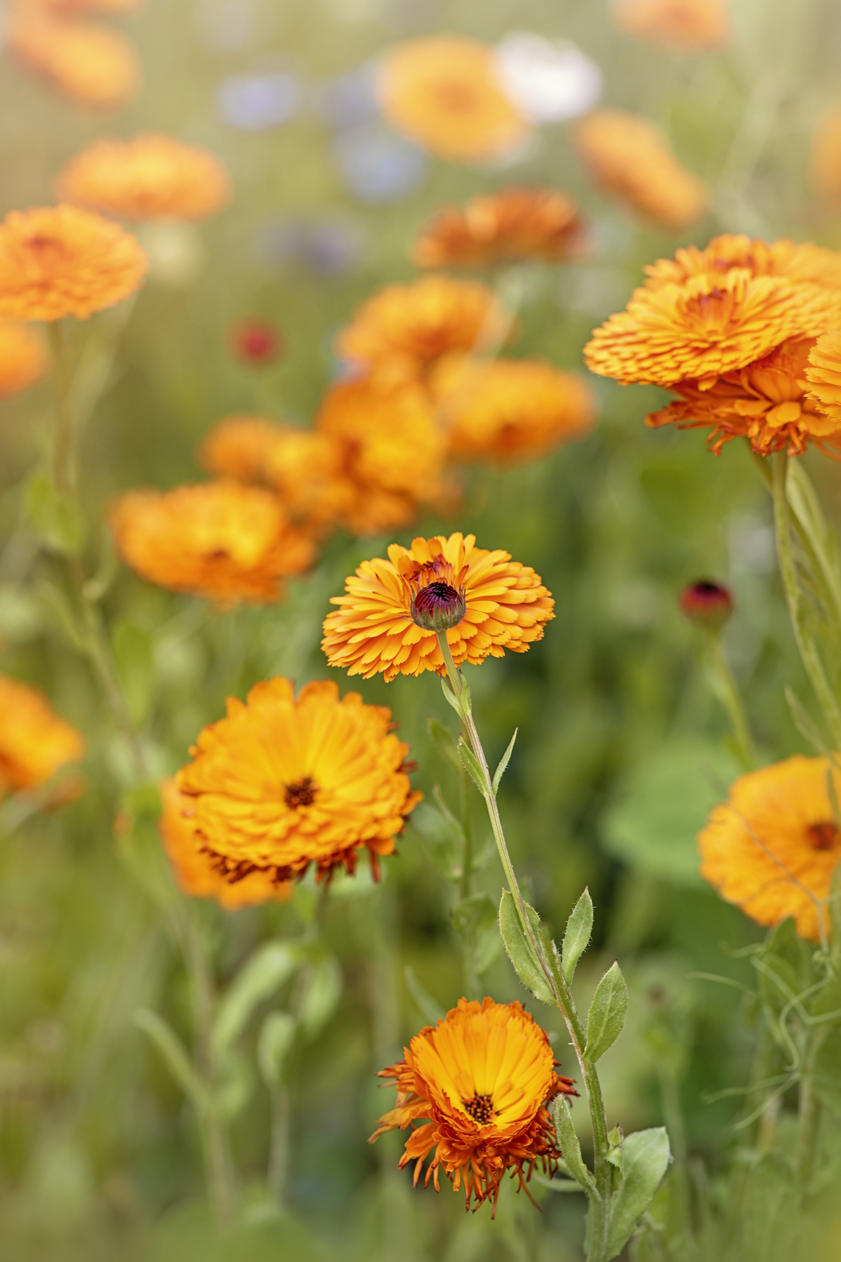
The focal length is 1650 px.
> If I'm looking through this camera, how far away is the orange flower disc at (298, 784) (millimetres)?
454
> which is deeper the lance-shaped leaf at (606, 1014) or pixel (828, 1012)
pixel (828, 1012)
> How far is it from the lance-shaped leaf at (606, 1014) over to the green leaf at (523, 948) (millimetres)?
27
> what is distance of the green leaf at (523, 948) to the camera
Answer in millimetres.
404
